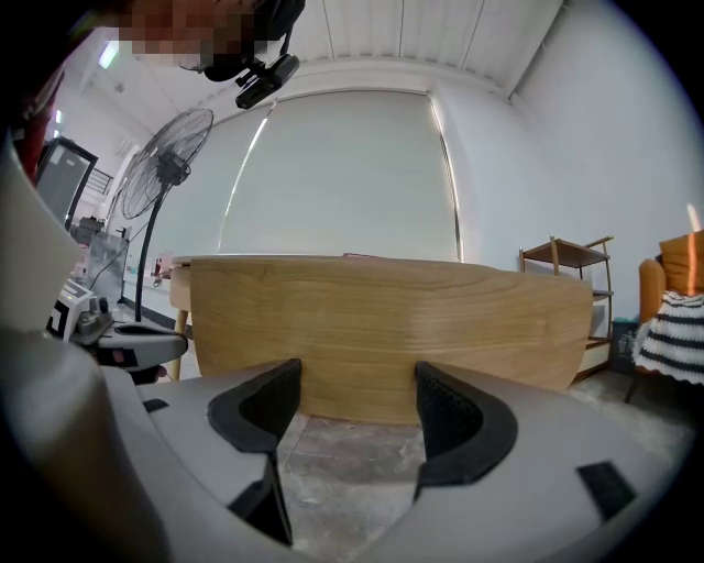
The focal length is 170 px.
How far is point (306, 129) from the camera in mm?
1166

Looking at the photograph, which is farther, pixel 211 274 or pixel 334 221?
pixel 334 221

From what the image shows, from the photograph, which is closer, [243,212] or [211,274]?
[211,274]

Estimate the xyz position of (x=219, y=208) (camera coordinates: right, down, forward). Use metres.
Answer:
(-1.147, -0.599, 1.119)

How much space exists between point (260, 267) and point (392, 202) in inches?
38.11

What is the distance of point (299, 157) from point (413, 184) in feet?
2.949

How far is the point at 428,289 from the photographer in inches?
10.14

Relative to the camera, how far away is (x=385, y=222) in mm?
1004

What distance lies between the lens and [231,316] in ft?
0.952

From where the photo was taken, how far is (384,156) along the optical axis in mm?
1071

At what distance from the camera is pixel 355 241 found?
3.283 ft

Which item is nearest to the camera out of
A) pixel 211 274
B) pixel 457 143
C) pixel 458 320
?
pixel 458 320

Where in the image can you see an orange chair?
(677, 279)

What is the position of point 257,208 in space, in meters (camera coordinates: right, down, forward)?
(-0.721, -0.526, 1.083)

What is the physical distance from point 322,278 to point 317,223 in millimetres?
858

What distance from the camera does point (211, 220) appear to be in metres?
1.110

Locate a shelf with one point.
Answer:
(579, 254)

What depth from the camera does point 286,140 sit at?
1.163m

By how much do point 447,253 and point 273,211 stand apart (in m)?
1.203
